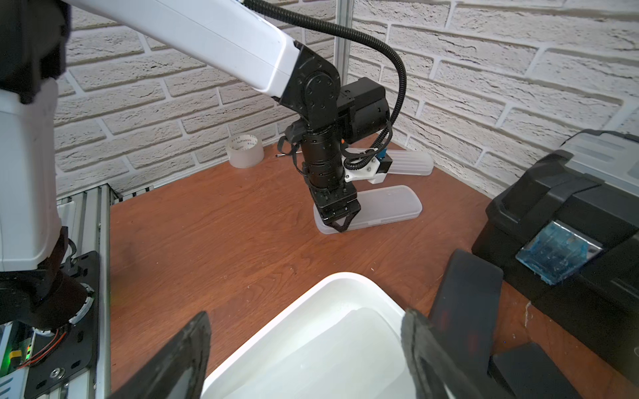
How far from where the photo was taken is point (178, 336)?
7.7 centimetres

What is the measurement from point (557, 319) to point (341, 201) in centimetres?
33.0

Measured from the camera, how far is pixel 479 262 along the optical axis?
0.355m

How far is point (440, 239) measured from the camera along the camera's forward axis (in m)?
0.419

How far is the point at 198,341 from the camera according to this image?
82mm

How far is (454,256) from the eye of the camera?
14.35 inches

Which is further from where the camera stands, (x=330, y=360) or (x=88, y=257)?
(x=88, y=257)

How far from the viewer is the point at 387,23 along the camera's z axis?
0.591m

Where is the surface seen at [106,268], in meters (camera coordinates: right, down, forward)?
(-0.362, 0.122, 0.402)

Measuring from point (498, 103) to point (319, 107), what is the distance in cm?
42.0

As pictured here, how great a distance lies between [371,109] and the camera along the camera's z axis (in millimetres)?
297

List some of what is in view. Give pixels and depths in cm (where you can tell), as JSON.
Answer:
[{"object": "frosted case", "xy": [389, 205], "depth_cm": 46.8}, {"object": "clear tape roll", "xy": [243, 149]}]

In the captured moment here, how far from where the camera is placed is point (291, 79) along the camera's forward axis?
23.0 cm

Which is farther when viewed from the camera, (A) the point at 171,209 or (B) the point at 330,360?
(A) the point at 171,209

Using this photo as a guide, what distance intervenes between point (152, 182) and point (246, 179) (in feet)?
0.926

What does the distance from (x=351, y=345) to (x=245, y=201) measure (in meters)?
0.348

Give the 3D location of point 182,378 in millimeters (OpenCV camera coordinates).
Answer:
(-41, 56, 74)

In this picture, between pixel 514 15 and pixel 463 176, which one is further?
pixel 463 176
